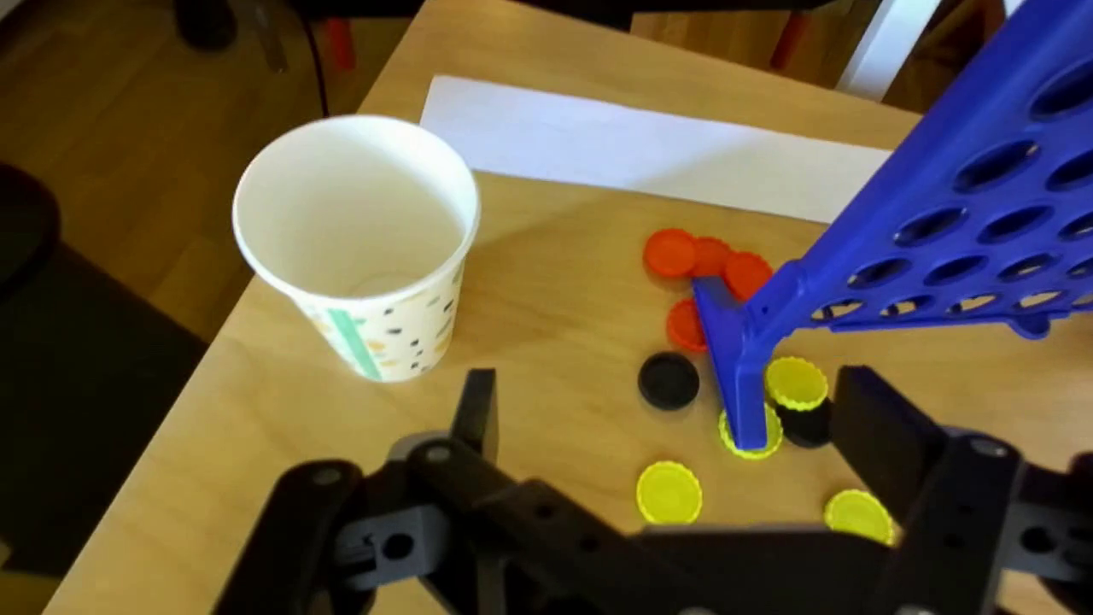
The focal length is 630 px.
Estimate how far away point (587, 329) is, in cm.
33.6
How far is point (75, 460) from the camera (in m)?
0.925
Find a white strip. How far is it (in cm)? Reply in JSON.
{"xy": [649, 149], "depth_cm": 40.3}
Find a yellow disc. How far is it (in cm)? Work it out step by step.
Position in the image: (669, 493)
Endpoints: (635, 492), (702, 492)
Size in pixels = 702 - 635 = 67 px
Real size ~ 3.2 cm
Distance from the camera = focal length * real size / size in pixels = 630 * 3.2 / 67 = 30.1 cm
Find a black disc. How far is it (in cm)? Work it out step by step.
Position in the image: (669, 382)
Endpoints: (638, 380), (699, 380)
Size in pixels = 699 - 638 = 61 px
Real size ~ 3.2 cm
Distance from the camera = focal length * real size / size in pixels = 630 * 3.2 / 61 = 33.0 cm
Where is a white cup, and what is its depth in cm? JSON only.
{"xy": [355, 248], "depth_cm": 29.5}
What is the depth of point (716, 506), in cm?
29.8
